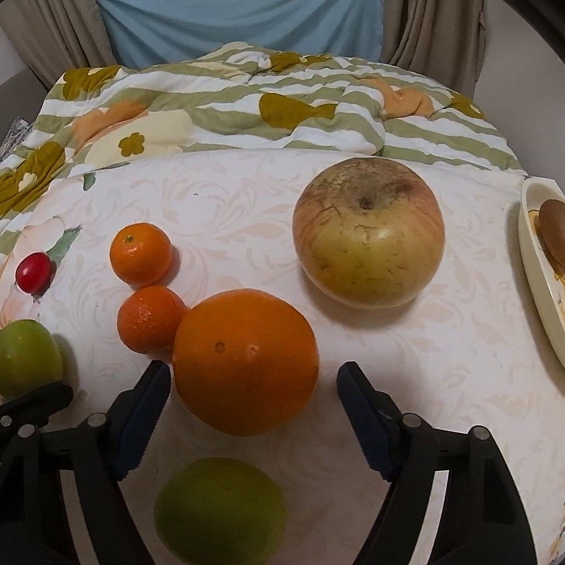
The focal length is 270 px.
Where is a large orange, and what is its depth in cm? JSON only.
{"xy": [245, 361], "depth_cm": 8.5}
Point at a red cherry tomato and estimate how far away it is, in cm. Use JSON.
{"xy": [33, 272], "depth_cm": 15.5}
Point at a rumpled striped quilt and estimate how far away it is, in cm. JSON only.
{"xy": [230, 100], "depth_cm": 51.0}
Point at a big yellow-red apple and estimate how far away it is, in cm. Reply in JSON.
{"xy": [369, 237], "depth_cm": 8.8}
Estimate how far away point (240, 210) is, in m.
0.170
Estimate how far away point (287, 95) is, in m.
0.562
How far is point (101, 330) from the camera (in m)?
0.147
